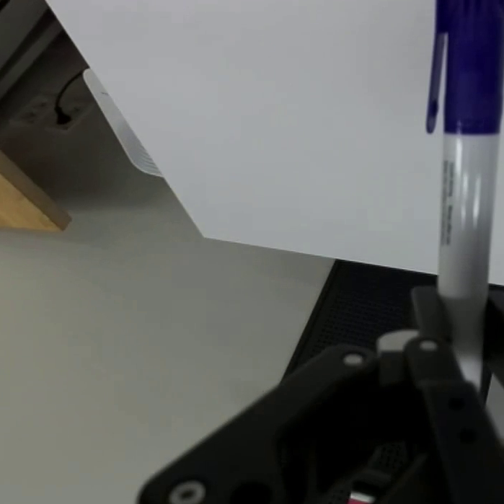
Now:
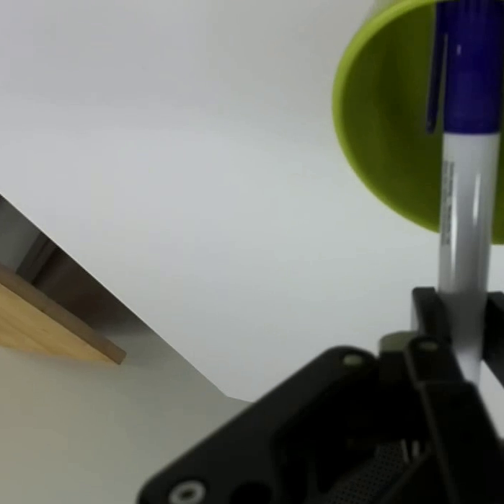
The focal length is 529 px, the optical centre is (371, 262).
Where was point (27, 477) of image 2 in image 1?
out of view
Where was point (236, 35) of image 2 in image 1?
out of view
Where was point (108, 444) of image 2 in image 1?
[44, 322]
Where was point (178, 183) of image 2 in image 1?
out of view
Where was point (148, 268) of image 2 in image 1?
out of view
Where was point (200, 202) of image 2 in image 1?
out of view
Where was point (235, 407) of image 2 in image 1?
[200, 285]
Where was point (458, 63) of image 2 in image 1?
moved
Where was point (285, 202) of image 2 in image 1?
out of view
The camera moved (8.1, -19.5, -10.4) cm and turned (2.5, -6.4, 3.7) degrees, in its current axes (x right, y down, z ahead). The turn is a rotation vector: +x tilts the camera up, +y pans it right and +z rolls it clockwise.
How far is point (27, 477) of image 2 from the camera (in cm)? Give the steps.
In image 1: out of view, so can't triangulate
Depth by eye ≈ 109.6 cm
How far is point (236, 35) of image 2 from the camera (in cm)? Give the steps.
In image 1: out of view, so can't triangulate
Depth by eye ≈ 26.9 cm
